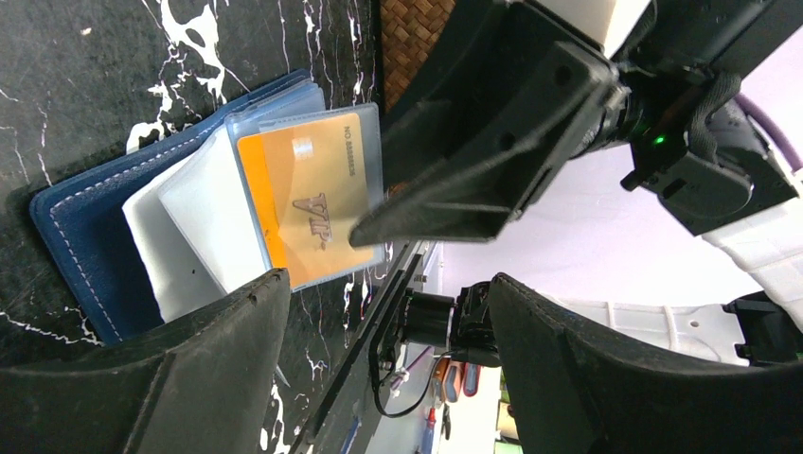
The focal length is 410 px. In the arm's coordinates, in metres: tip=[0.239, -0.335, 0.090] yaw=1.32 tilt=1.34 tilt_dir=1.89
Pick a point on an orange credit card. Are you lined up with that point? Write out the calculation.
Orange credit card: pixel (307, 194)
Spot straight below the gripper: (206, 256)
Offset right in the image ≈ 0.039 m
Offset up in the image ≈ 0.019 m
Image right, in the arm's axes = (cos(yaw), sin(yaw)) = (cos(1.32), sin(1.32)) = (0.248, 0.969)
Image up, in the arm's axes = (-sin(yaw), cos(yaw)) = (-0.969, 0.248)
Move = offset right × image right + offset up × image up = 0.039 × (0.248, 0.969) + 0.019 × (-0.969, 0.248) = (-0.009, 0.043) m
Target = tip + move = (0.239, -0.335) + (-0.009, 0.043) = (0.230, -0.292) m
Length of the move = √((-0.009)² + 0.043²) = 0.044 m
Lined up (within 0.02 m)? 0.044 ≥ 0.02, so no
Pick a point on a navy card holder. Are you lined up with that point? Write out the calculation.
Navy card holder: pixel (80, 222)
Spot straight below the gripper: (206, 256)
Offset right in the image ≈ -0.050 m
Offset up in the image ≈ 0.031 m
Image right, in the arm's axes = (cos(yaw), sin(yaw)) = (cos(1.32), sin(1.32)) = (0.248, 0.969)
Image up, in the arm's axes = (-sin(yaw), cos(yaw)) = (-0.969, 0.248)
Move = offset right × image right + offset up × image up = -0.050 × (0.248, 0.969) + 0.031 × (-0.969, 0.248) = (-0.042, -0.041) m
Target = tip + move = (0.239, -0.335) + (-0.042, -0.041) = (0.197, -0.376) m
Length of the move = √((-0.042)² + (-0.041)²) = 0.059 m
Lined up (within 0.02 m)? 0.059 ≥ 0.02, so no
